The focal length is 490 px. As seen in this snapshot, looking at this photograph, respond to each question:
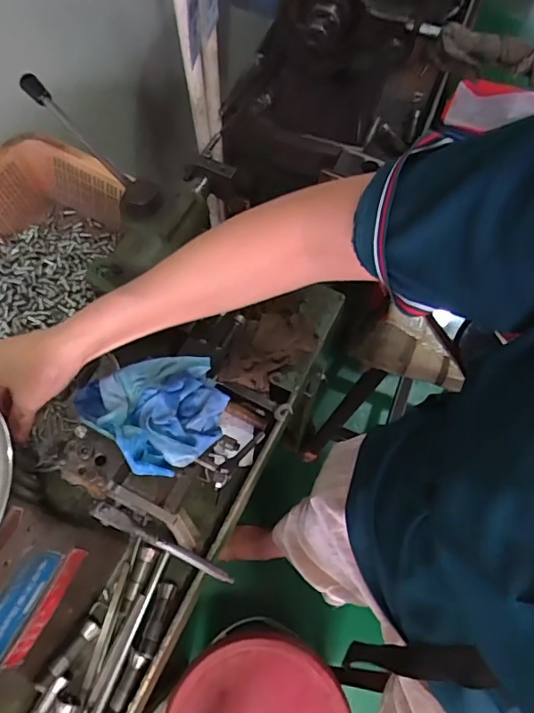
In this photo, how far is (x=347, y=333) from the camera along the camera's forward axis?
1330 mm

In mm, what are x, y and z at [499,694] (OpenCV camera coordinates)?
(160, 232, 343)

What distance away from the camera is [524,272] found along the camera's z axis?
0.237 metres

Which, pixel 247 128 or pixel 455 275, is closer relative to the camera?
pixel 455 275

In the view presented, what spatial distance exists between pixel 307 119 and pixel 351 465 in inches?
23.80

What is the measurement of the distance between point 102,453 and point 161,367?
0.100 metres

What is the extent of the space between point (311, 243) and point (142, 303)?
13.5 cm

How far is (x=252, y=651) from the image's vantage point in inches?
32.51

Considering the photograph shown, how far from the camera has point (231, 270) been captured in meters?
0.361

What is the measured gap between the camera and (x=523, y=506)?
0.810 feet

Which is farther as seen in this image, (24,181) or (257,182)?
(257,182)

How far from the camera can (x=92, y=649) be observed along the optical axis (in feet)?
1.869

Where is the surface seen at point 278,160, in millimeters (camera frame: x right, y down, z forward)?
(20, -357, 899)

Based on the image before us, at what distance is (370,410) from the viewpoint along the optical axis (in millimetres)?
1406

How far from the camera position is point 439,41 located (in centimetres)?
66.7

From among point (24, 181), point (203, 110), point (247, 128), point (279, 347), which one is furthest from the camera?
point (247, 128)

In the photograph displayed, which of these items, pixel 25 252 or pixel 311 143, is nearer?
pixel 25 252

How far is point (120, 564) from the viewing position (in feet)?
1.976

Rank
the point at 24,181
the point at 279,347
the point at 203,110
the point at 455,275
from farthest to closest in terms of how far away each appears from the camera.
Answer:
the point at 203,110, the point at 24,181, the point at 279,347, the point at 455,275

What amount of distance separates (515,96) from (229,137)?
130.8 centimetres

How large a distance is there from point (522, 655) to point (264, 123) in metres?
0.875

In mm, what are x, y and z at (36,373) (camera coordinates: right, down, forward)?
(-180, 13, 387)

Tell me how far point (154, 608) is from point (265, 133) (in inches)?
30.68
